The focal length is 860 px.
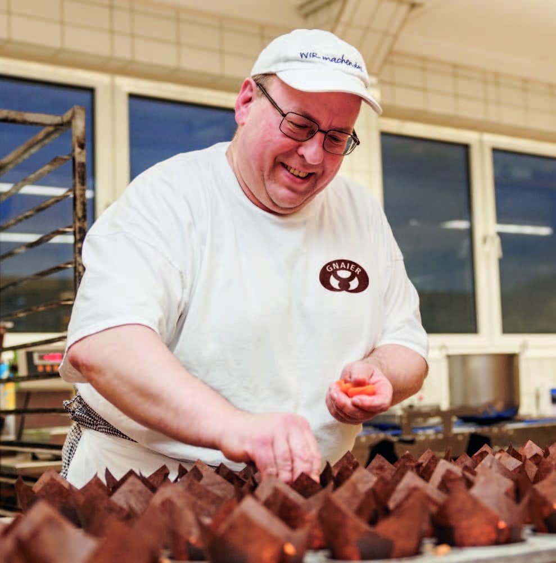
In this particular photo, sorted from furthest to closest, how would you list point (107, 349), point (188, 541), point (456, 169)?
1. point (456, 169)
2. point (107, 349)
3. point (188, 541)

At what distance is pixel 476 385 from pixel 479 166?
193 centimetres

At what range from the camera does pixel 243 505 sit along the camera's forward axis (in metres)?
0.86

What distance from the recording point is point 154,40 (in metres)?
4.50

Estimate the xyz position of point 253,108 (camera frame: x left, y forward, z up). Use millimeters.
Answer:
(45, 1611, 325)

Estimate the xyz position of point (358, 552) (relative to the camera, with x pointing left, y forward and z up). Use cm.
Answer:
(-8, 89, -28)

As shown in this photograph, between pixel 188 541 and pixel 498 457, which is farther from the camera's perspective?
pixel 498 457

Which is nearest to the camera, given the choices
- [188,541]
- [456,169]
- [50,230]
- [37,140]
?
[188,541]

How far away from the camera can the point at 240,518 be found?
2.68 ft

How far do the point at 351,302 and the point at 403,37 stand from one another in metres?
3.86

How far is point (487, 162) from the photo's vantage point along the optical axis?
19.6 feet

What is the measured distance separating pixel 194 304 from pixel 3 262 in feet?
10.0

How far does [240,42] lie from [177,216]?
342 cm

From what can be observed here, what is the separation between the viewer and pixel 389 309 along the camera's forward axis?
178 centimetres

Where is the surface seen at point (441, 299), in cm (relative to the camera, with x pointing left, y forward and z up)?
(-109, 572, -12)

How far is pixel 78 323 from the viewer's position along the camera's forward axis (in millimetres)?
1402

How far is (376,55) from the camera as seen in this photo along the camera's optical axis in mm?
4887

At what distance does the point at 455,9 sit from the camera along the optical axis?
4.82 meters

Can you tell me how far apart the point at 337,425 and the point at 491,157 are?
15.5ft

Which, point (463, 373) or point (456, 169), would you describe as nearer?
point (463, 373)

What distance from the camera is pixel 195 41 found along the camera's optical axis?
464cm

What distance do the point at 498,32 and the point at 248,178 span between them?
13.3 ft

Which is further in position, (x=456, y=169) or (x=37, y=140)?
(x=456, y=169)
